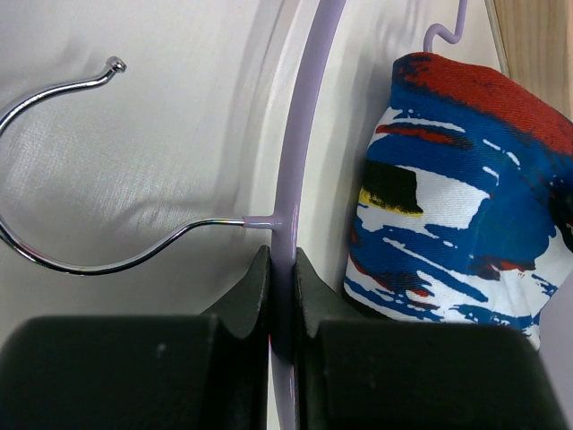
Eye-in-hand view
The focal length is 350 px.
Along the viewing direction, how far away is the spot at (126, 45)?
Roughly 10.1cm
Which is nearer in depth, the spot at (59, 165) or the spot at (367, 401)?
The spot at (367, 401)
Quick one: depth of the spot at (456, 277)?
Roughly 15.7cm
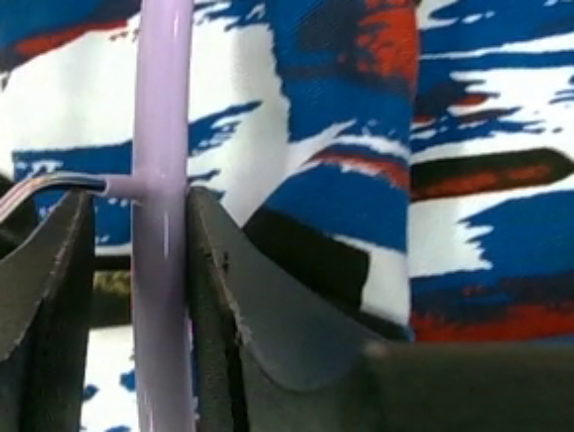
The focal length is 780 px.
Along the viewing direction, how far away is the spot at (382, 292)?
Roughly 18.4cm
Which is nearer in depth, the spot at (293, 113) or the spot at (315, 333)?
The spot at (315, 333)
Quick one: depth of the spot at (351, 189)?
Roughly 17.9cm
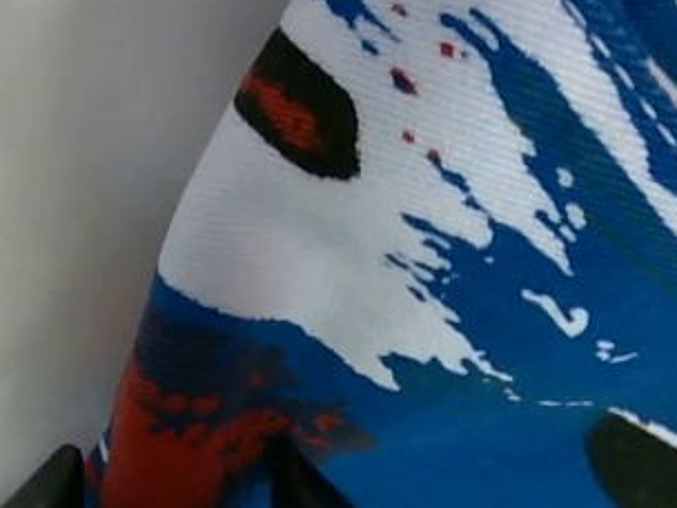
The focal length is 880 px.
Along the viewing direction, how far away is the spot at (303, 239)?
Roughly 12.5cm
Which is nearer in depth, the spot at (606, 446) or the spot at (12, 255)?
The spot at (12, 255)
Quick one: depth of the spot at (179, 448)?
Roughly 12.4cm
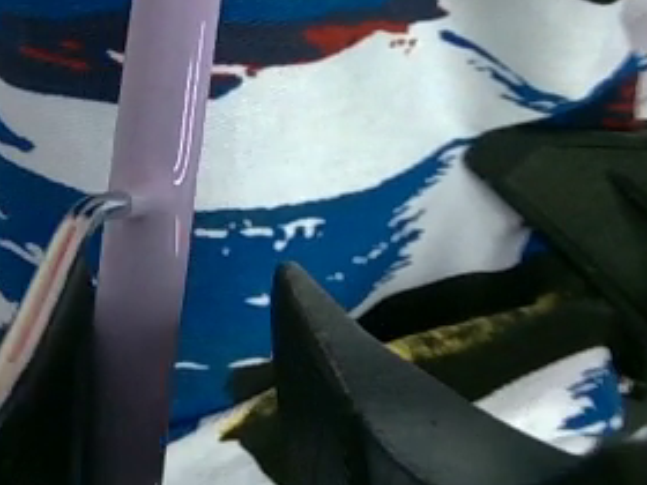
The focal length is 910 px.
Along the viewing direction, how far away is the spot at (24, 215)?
Roughly 16.8cm
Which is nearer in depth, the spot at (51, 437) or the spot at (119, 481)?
The spot at (51, 437)
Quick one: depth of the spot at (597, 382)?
Roughly 24.0cm
